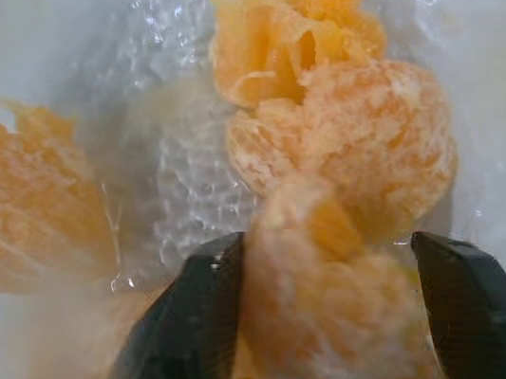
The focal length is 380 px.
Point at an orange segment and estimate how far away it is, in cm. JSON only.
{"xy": [335, 323], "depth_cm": 7.6}
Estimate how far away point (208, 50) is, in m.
0.112
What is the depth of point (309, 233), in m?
0.086
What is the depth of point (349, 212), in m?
0.096
